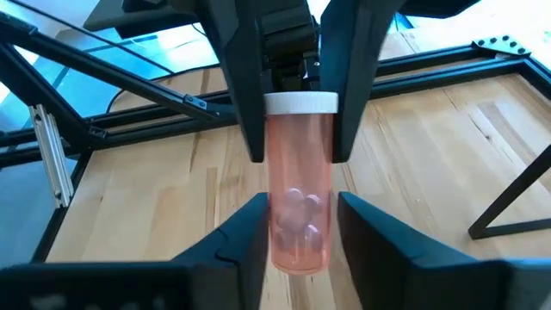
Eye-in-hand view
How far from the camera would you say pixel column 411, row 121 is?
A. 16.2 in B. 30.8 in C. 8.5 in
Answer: A.
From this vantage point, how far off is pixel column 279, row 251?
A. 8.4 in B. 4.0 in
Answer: B.
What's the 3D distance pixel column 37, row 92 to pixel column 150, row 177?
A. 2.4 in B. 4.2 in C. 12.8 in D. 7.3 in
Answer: D.
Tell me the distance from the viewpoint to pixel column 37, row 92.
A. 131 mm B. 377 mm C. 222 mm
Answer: B.
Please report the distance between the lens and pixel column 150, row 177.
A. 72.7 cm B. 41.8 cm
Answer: B.
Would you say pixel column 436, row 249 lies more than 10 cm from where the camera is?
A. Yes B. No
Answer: B.
